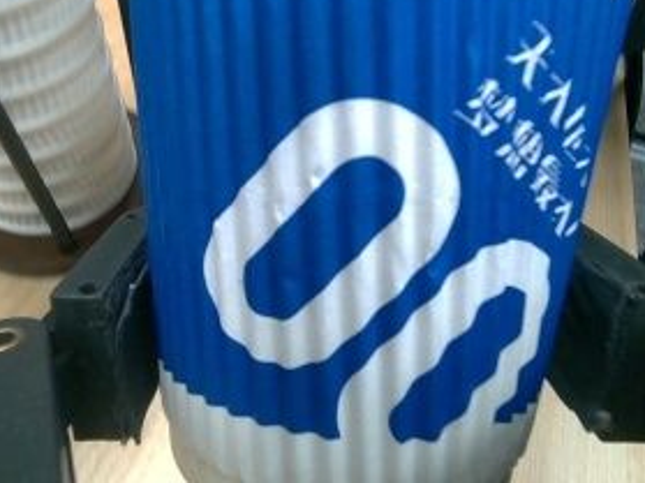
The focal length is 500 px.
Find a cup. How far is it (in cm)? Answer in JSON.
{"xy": [373, 63], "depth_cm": 4.7}
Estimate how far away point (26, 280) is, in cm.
22.3
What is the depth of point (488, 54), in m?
0.047
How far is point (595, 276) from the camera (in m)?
0.070
